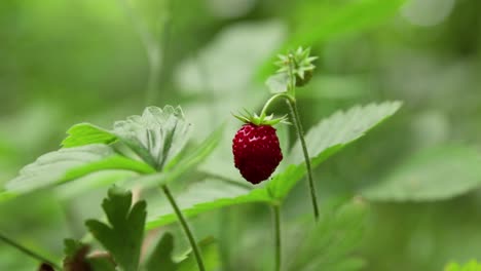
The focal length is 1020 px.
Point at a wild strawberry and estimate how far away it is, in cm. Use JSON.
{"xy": [256, 152], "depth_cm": 23.9}
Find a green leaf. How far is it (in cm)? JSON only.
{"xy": [287, 178], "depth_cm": 25.7}
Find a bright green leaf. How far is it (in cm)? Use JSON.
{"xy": [70, 168], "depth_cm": 22.1}
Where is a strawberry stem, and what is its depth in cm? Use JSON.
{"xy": [301, 131], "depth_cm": 23.9}
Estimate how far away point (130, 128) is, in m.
0.24
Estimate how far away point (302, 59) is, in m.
0.25
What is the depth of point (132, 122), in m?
0.24
